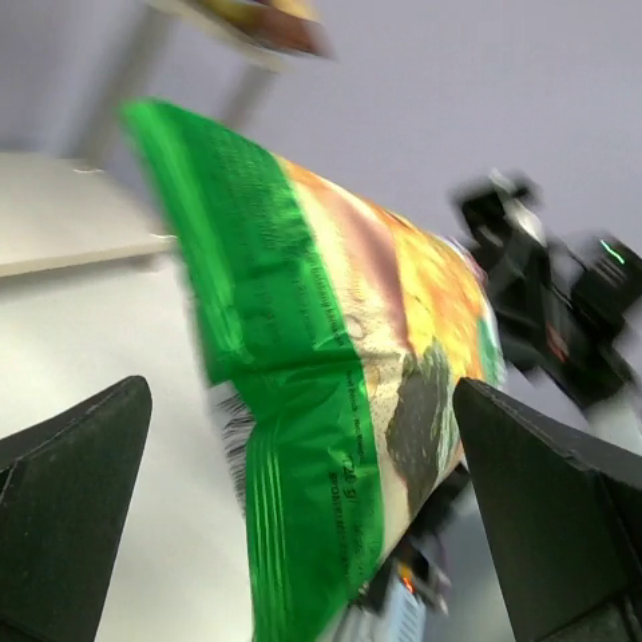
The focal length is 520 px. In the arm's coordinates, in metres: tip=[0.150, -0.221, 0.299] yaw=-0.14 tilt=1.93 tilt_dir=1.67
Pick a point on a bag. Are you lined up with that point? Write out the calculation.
Bag: pixel (344, 320)
Going straight down, the gripper lands at: (286, 418)
Offset right in the image ≈ 0.002 m
Offset up in the image ≈ 0.021 m
Image right, in the arm's axes = (cos(yaw), sin(yaw)) = (cos(-0.14), sin(-0.14)) = (0.990, -0.140)
Image up, in the arm's axes = (-sin(yaw), cos(yaw)) = (0.140, 0.990)
Move = offset right × image right + offset up × image up = 0.002 × (0.990, -0.140) + 0.021 × (0.140, 0.990) = (0.005, 0.021) m
Goal = tip + move = (0.150, -0.221) + (0.005, 0.021) = (0.155, -0.200) m
Distance to move = √(0.005² + 0.021²) = 0.022 m
Lined up (within 0.02 m)? 0.022 ≥ 0.02, so no
